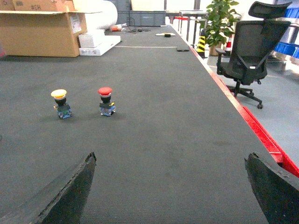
1. Where along the depth axis is pixel (155, 123), counting from the camera (millimeters)? Reply in plain English.
Its depth is about 522mm.
2. Where along the depth axis is pixel (70, 103), counting from the camera (millimeters)? Reply in plain English.
Its depth is about 621mm.
3. Where along the depth axis is pixel (123, 54), counting from the camera (millimeters)? Reply in plain English.
Its depth is about 1224mm.
4. Where along the depth axis is pixel (73, 43), counting from the camera (millimeters)? Reply in plain English.
Its depth is about 1115mm.
5. Where along the depth axis is pixel (197, 137), counting from the camera (millimeters)? Reply in plain English.
Its depth is about 471mm.
6. Where along the depth axis is pixel (172, 199), counting from the camera (millimeters)? Reply in plain English.
Its depth is about 323mm.
7. Is the separation between pixel (62, 21) and the camera under 620mm? True or false?
false
